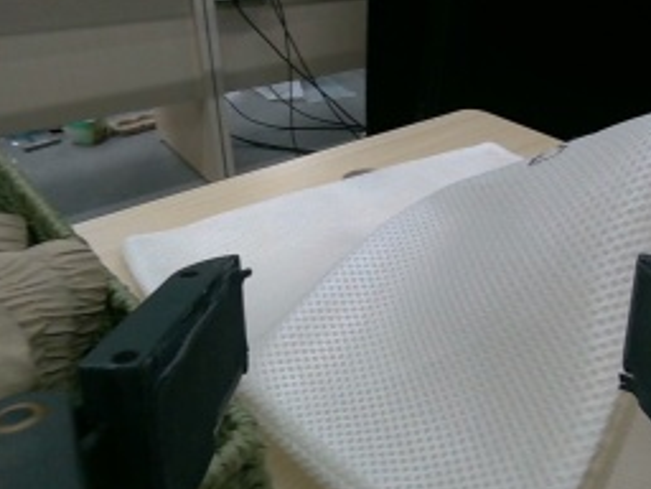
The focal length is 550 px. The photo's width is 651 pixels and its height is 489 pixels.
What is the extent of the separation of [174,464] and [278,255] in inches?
14.38

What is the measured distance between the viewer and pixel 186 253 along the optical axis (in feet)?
1.443

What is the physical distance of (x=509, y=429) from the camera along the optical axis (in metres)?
0.192

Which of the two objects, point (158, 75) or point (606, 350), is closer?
point (606, 350)

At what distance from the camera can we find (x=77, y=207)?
6.385 feet

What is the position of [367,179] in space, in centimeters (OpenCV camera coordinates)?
(4.2, -6.4, 54.2)

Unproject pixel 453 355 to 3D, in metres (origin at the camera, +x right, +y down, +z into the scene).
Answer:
(0.053, 0.046, 0.222)

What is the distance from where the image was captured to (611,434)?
16.8 centimetres

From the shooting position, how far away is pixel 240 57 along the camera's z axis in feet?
5.645

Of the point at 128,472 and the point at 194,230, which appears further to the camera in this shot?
the point at 194,230

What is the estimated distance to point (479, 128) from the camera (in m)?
0.667

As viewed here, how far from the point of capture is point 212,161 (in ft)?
6.384

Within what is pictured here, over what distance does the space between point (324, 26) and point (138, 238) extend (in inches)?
60.74

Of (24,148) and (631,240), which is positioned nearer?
(631,240)

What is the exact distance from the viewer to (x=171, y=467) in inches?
2.87

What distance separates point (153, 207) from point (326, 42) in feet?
4.908

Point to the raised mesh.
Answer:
(466, 365)

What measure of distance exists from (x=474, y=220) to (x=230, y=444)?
151 mm
